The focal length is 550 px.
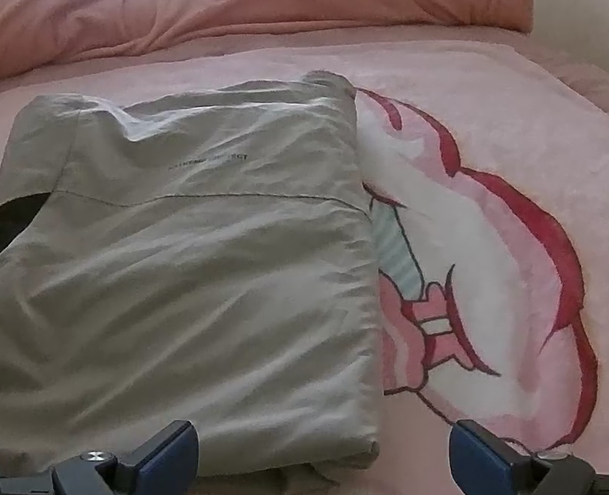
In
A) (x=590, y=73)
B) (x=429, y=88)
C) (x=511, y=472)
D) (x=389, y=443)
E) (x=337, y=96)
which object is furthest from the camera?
(x=590, y=73)

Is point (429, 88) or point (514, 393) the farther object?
point (429, 88)

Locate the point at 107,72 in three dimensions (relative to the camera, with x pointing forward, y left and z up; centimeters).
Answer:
(77.9, 29.8, 27.0)

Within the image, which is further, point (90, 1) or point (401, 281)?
point (90, 1)

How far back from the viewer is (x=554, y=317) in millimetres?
322

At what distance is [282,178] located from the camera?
335 millimetres

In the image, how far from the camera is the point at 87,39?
88.3 centimetres

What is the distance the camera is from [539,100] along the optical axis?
635 millimetres

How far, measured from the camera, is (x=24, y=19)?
32.45 inches

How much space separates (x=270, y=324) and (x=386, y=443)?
3.02 inches

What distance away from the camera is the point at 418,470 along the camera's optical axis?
227 millimetres

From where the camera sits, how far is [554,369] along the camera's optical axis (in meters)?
0.289

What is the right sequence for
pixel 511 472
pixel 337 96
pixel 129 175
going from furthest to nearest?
pixel 337 96, pixel 129 175, pixel 511 472

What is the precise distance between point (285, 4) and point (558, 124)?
594 mm

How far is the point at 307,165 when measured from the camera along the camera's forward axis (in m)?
0.347

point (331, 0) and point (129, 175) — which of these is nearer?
point (129, 175)

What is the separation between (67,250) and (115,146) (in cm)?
9.7

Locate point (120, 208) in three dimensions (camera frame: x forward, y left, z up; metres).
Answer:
(0.313, 0.108, 0.024)

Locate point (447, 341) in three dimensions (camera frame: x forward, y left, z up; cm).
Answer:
(29.9, -8.0, -5.2)

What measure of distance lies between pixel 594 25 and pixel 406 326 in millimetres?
1741

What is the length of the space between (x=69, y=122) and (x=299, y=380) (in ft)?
0.832

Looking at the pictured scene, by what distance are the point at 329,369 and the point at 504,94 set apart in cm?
53.9

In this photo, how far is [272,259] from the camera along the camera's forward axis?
0.281m
